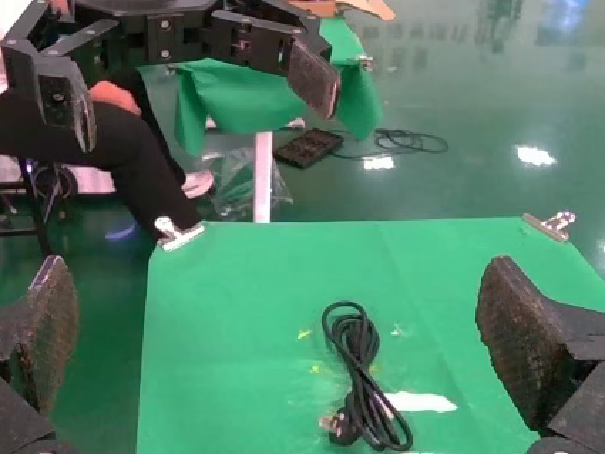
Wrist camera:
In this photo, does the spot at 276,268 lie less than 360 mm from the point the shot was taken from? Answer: No.
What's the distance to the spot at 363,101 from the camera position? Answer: Approx. 1910 mm.
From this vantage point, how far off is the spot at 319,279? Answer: Approx. 837 mm.
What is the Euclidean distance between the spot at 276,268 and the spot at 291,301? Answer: Approx. 69 mm.
